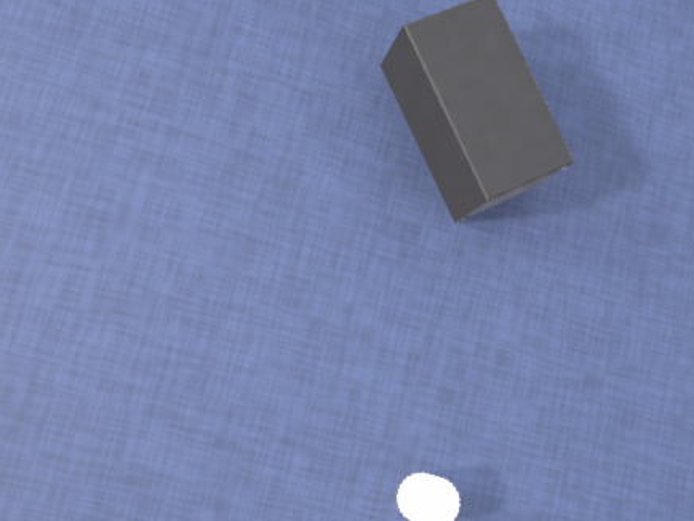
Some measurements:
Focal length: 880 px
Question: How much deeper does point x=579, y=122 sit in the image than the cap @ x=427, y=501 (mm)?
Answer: 55

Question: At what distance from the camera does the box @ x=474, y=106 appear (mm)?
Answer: 313

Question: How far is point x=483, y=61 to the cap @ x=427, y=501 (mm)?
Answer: 159

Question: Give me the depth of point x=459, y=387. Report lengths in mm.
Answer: 338

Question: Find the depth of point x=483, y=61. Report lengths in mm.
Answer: 316

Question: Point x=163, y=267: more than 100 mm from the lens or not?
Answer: yes

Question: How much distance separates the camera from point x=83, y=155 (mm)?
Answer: 327

